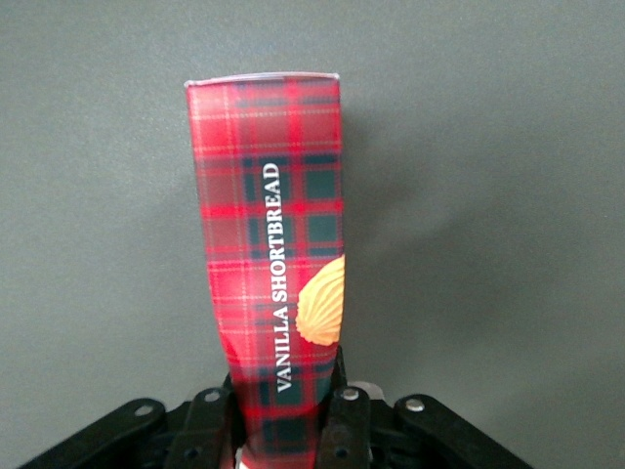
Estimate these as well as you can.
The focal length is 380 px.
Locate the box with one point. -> [273, 235]
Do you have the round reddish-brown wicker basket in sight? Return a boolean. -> false
